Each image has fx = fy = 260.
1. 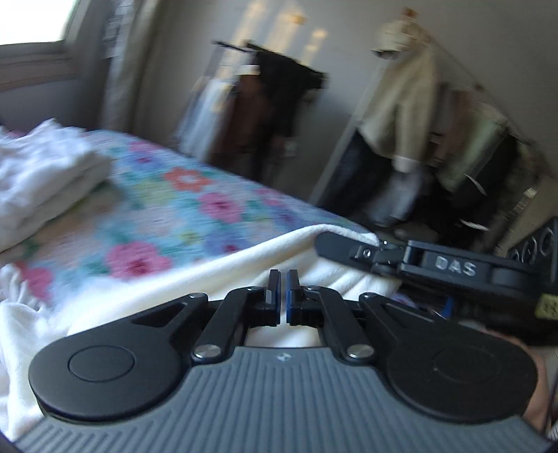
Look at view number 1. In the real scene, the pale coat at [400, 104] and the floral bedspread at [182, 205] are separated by 101 cm, point to point.
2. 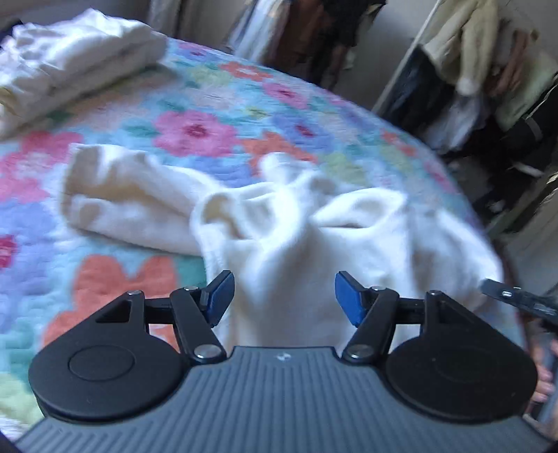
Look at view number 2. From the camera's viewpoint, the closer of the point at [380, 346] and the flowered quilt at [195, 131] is the point at [380, 346].
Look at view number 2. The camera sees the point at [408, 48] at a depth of 106 cm.
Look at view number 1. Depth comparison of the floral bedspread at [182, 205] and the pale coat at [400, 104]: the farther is the pale coat.
